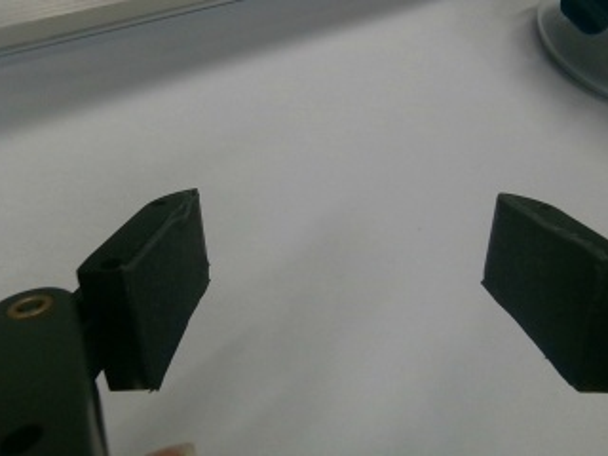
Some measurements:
Is the surface at column 141, row 95 at less than 100 mm from the camera? Write 1 for yes and 0 for no. 0
Which one's further back, the surface at column 181, row 352 or the surface at column 407, row 175? the surface at column 407, row 175
what depth is the surface at column 198, row 396 at
(in mm) 139 mm
camera to the surface at column 223, row 280 distance pls
(in mm) 162 mm
Find out if the surface at column 57, row 234 is farther than 99 mm from the camera
Write 1 for yes and 0 for no. 1
Estimate depth: the surface at column 360, row 434. (in mm) 143 mm
How far do you reckon the surface at column 407, row 175 is from the surface at column 141, row 95? (in mm) 137 mm
